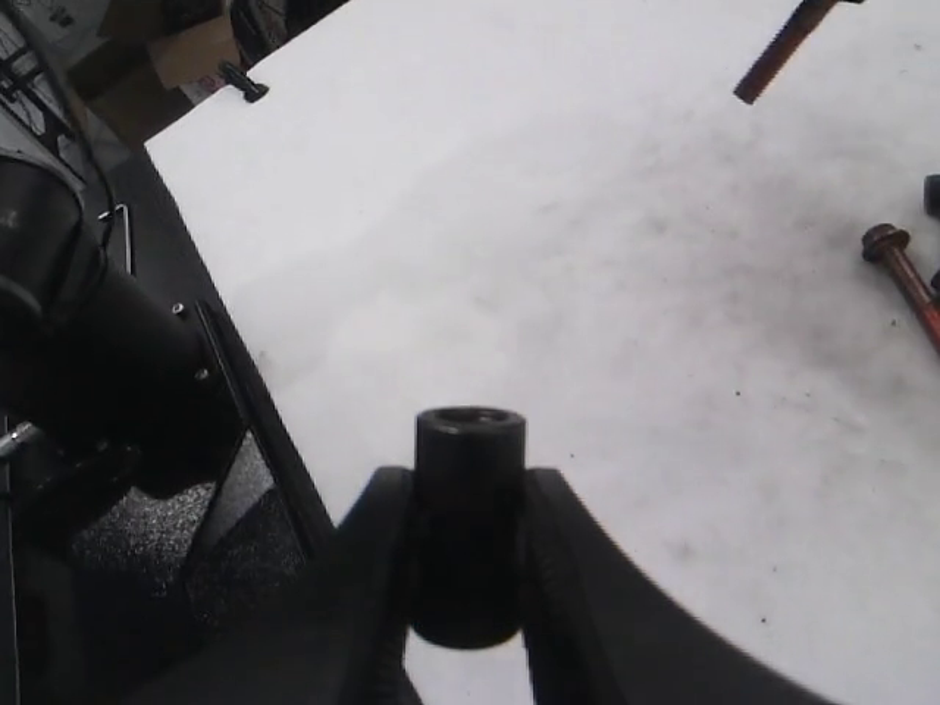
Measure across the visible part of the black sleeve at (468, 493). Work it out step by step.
Actual size ≈ 3.6 cm
Edges: (463, 648), (471, 408)
Size in the image = √((471 - 463)² + (648 - 408)²) = 240 px
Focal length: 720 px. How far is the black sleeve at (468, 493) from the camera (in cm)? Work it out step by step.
Depth = focal length · actual size / size in the image = 720 · 3.6 / 240 = 10.8 cm
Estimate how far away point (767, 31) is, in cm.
46.6
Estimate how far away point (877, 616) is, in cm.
26.1
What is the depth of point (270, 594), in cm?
35.2
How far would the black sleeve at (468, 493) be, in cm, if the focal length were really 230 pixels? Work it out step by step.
Depth = focal length · actual size / size in the image = 230 · 3.6 / 240 = 3.5 cm
